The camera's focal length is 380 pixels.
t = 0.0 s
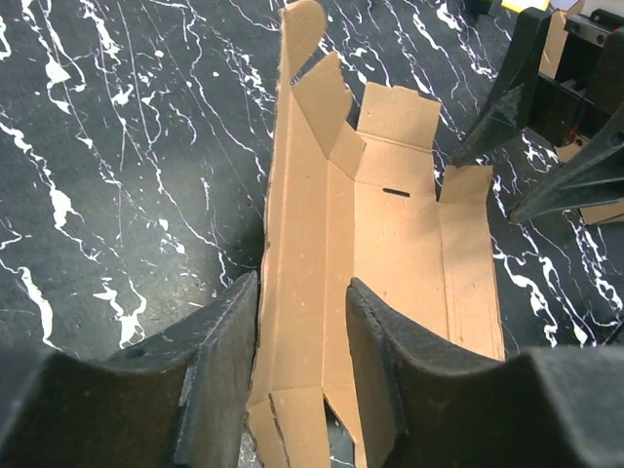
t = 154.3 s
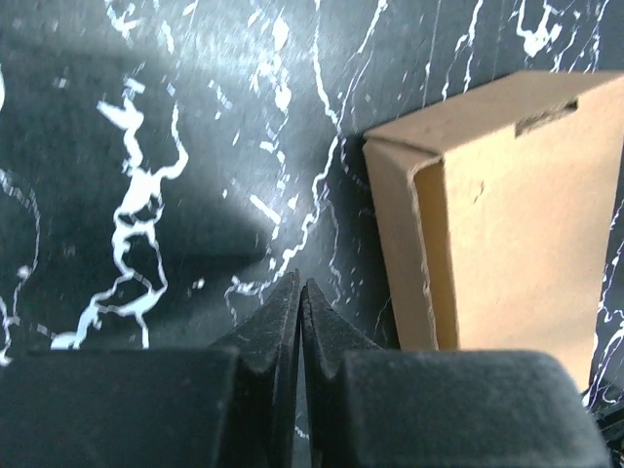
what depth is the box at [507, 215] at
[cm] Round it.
About 14 cm

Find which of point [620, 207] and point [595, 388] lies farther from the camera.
Point [595, 388]

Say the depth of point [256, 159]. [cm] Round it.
About 15 cm

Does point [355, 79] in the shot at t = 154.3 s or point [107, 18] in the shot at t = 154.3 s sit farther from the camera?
Point [355, 79] in the shot at t = 154.3 s

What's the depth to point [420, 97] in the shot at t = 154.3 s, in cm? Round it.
About 17 cm

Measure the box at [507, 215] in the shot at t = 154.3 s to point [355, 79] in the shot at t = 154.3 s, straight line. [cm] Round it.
About 8 cm

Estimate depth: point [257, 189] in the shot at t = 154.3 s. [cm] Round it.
About 16 cm

